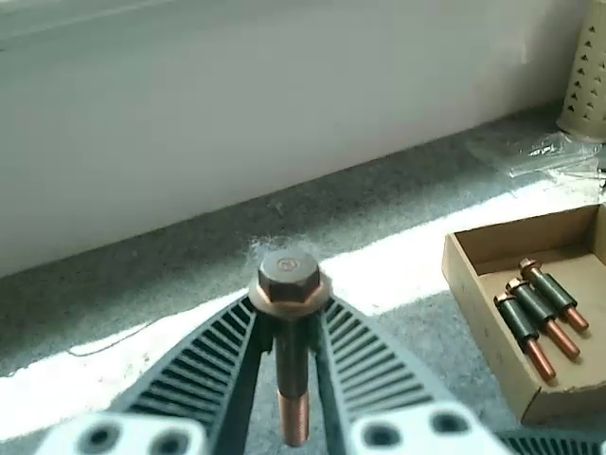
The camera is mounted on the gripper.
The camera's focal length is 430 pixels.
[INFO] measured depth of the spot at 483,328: 33.8 cm
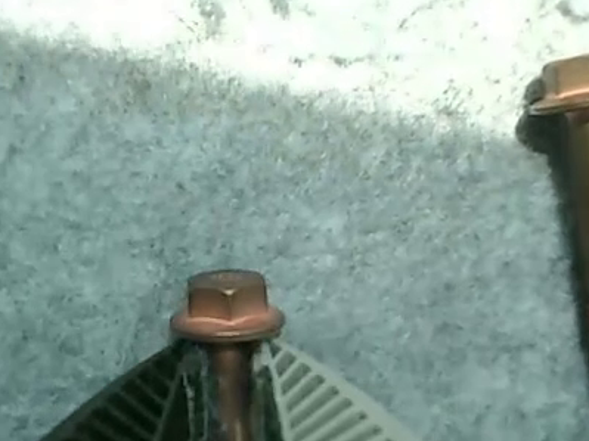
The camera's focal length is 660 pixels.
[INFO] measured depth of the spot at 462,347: 13.7 cm
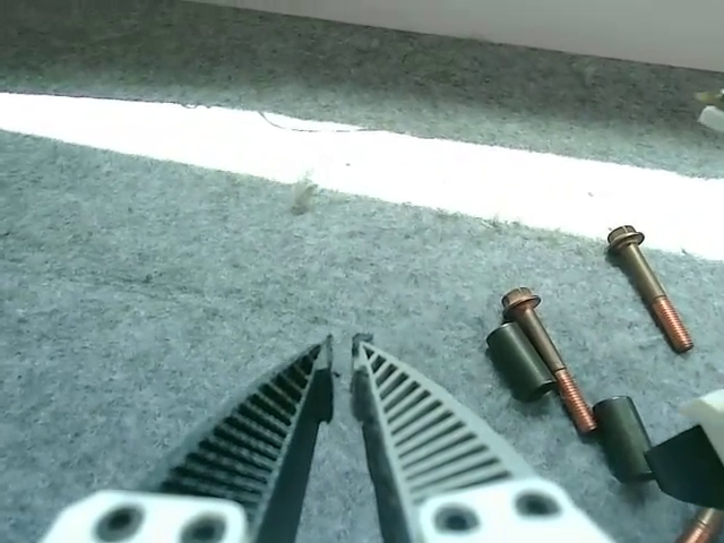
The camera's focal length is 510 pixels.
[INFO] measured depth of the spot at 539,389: 23.3 cm
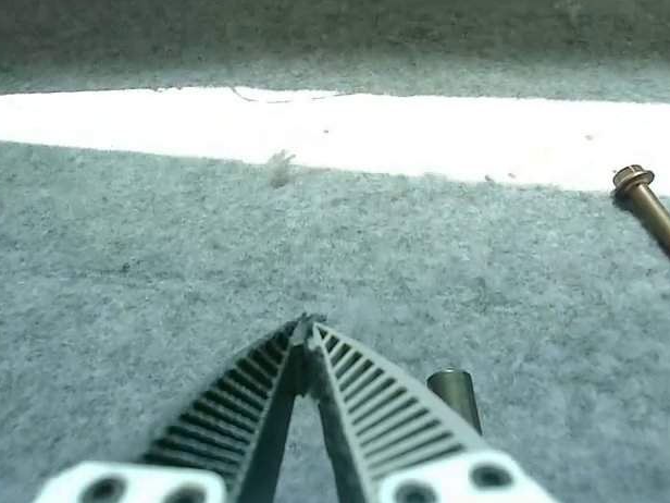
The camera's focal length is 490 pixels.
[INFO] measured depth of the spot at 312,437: 19.4 cm
